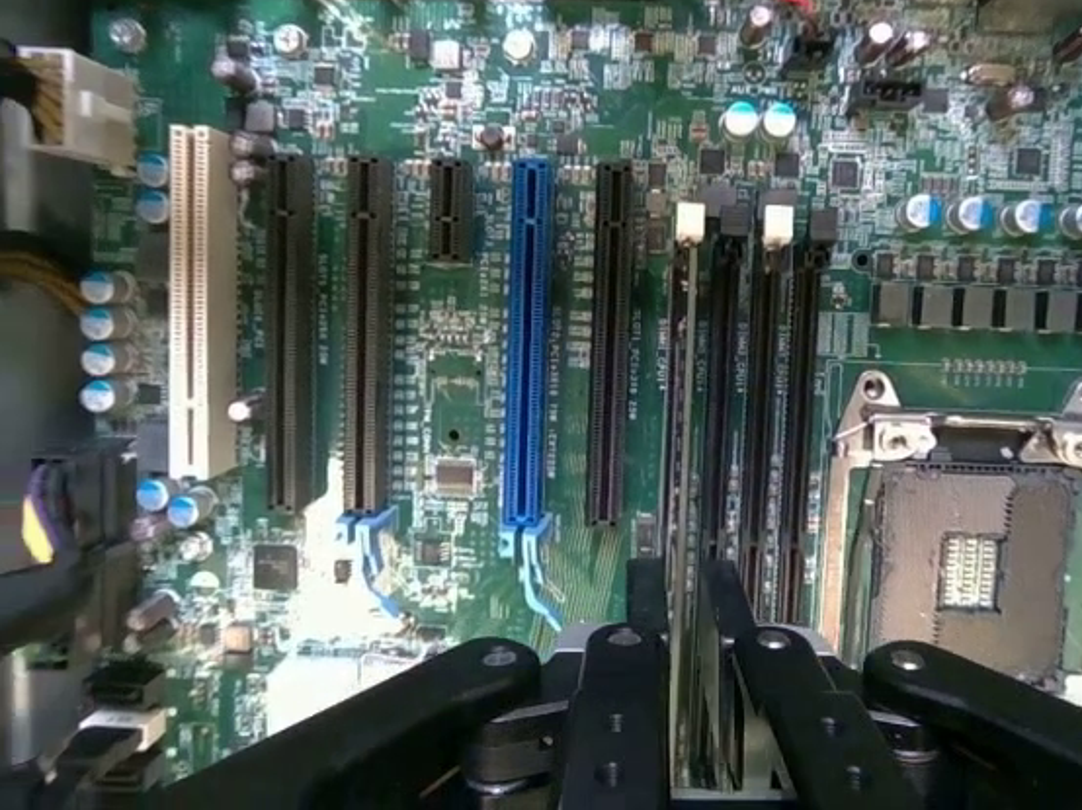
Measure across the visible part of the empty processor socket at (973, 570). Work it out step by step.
Physical span ≈ 4.9 cm
Edges: (873, 563), (1062, 577)
Apparent span = √((1062 − 873)² + (577 − 563)²) = 190 px
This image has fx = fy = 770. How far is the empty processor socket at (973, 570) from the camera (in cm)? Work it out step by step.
Distance = focal length × physical span ÷ apparent span = 770 × 4.9 ÷ 190 = 19.9 cm
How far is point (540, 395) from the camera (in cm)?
19.2
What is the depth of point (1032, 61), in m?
0.189
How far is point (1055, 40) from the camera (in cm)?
18.8
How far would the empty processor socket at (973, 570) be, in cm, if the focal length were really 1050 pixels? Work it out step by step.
Distance = focal length × physical span ÷ apparent span = 1050 × 4.9 ÷ 190 = 27.1 cm
